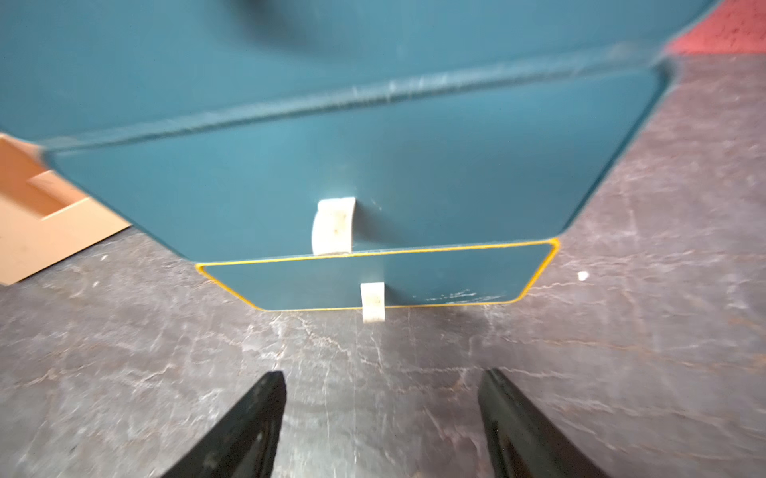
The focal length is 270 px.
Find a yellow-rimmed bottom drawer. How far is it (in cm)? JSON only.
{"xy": [435, 281], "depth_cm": 15.4}
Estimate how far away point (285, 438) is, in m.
0.163
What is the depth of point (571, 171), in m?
0.084
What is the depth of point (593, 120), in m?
0.069
